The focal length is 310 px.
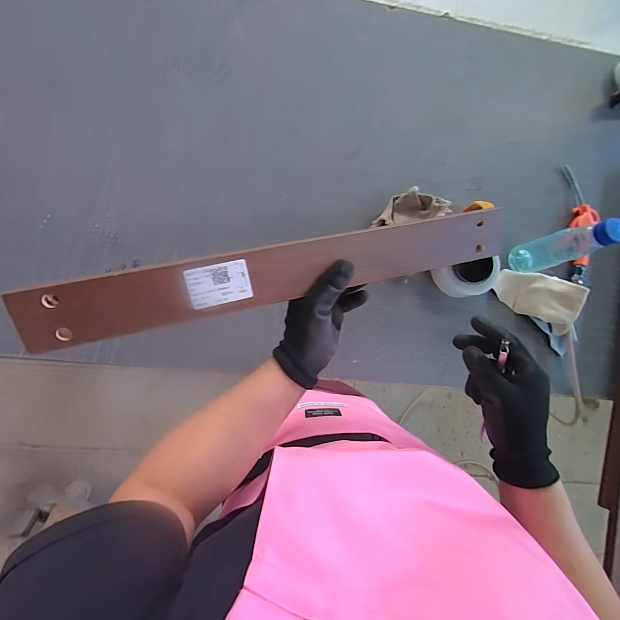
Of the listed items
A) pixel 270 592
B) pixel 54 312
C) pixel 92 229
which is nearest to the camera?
pixel 270 592

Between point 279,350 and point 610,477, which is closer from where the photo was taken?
point 279,350

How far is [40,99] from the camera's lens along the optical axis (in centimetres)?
57.3

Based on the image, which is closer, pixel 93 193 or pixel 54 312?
pixel 54 312

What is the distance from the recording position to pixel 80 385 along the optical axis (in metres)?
1.191

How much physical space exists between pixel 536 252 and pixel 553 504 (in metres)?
0.497

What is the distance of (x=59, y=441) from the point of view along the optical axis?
1.161 m

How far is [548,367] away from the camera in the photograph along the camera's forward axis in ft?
2.175

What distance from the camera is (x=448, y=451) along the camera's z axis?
4.169 ft

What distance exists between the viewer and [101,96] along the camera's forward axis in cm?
58.9

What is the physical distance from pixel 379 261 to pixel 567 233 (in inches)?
16.70

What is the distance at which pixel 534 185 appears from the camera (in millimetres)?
653

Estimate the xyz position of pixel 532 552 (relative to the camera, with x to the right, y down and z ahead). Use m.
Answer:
(0.169, 0.183, 0.236)

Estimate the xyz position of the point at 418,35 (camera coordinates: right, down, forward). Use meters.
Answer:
(0.240, -0.608, 0.673)

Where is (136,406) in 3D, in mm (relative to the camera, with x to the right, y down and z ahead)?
(-654, 365, 1194)

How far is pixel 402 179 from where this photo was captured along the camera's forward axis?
0.652 m

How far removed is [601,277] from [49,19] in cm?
127.8

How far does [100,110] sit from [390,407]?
126.5 cm

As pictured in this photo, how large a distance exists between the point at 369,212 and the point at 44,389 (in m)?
1.328

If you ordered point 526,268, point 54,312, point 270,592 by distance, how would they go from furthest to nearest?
1. point 526,268
2. point 54,312
3. point 270,592

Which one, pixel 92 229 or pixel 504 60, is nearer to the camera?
pixel 92 229

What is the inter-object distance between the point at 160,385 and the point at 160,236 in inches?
30.67

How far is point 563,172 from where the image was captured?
2.204 feet
